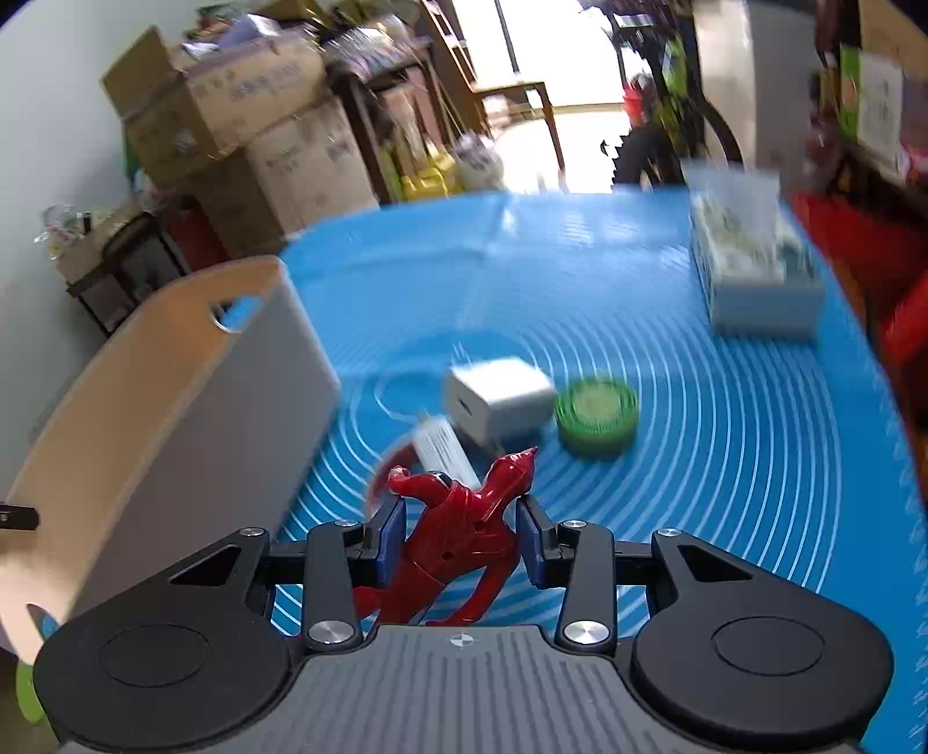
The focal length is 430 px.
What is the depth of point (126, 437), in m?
0.296
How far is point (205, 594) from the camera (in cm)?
6.0
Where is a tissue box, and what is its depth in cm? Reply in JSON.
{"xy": [754, 273], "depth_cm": 22.8}
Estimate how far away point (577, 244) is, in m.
0.388
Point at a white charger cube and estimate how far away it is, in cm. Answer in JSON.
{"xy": [502, 395], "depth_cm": 22.3}
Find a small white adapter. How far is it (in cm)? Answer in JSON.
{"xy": [444, 450], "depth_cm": 21.9}
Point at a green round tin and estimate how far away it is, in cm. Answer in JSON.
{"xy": [598, 415], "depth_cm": 23.1}
